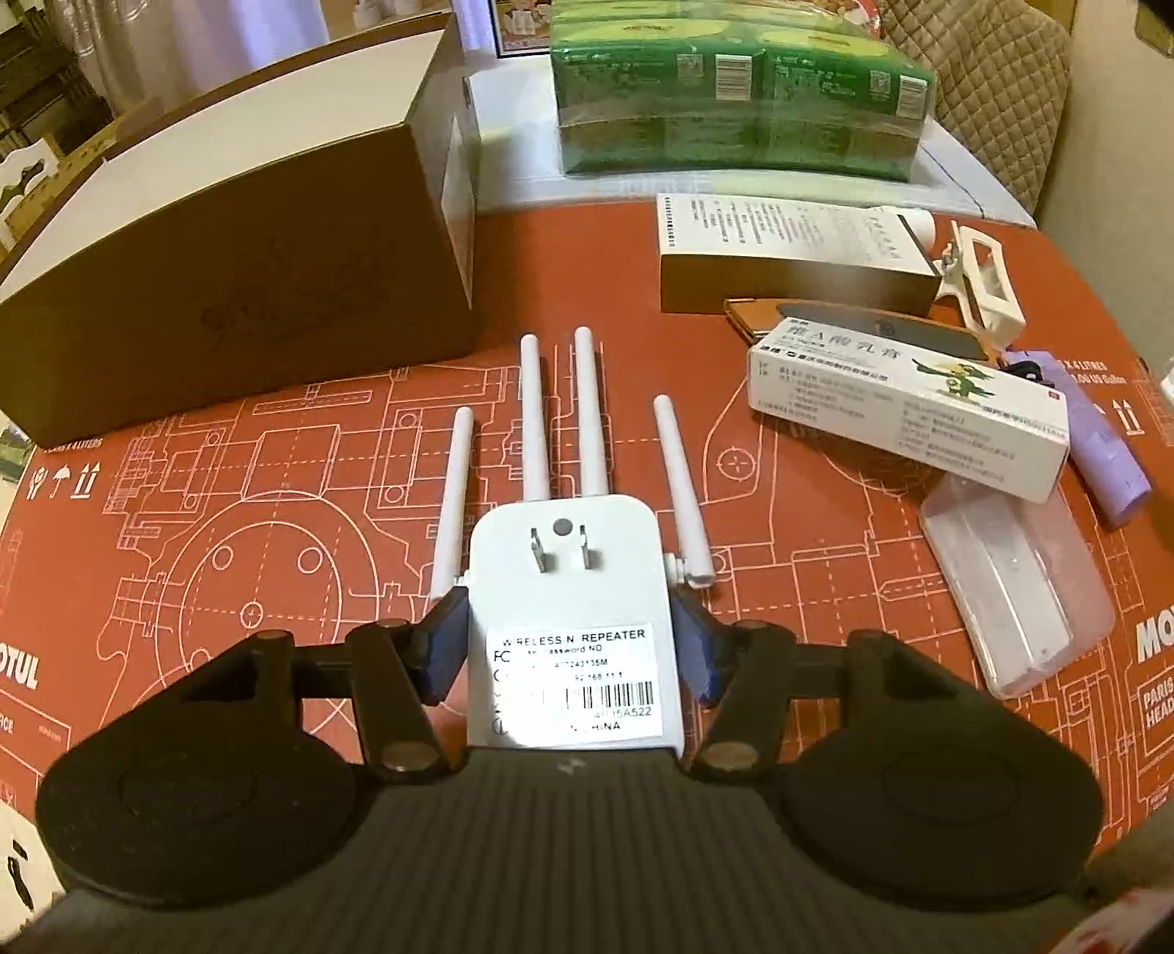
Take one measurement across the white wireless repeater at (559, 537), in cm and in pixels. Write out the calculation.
True size ≈ 9.3 cm
Opposite edges: (437, 533), (708, 543)
Apparent size = √((708 - 437)² + (543 - 533)²) = 271 px
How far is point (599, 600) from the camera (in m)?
0.142
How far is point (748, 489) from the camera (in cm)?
20.1
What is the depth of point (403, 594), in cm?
19.0
